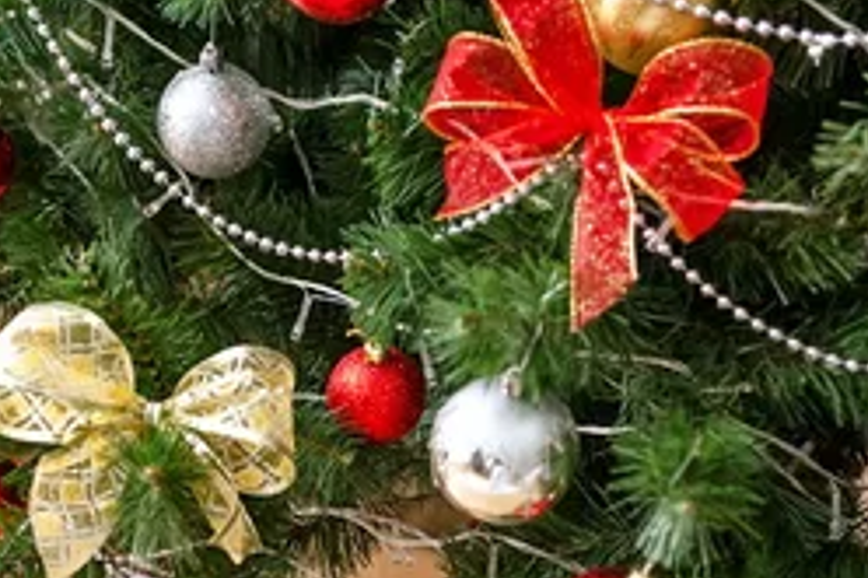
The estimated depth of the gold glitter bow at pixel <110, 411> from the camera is 1.36 m.
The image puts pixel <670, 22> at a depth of 1.23 m.
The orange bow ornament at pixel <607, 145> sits 1.24 m from the camera.
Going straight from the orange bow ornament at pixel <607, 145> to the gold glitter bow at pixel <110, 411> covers 0.27 m.
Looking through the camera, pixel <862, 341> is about 1.27 m away.
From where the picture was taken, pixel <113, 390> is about 1.35 m away.
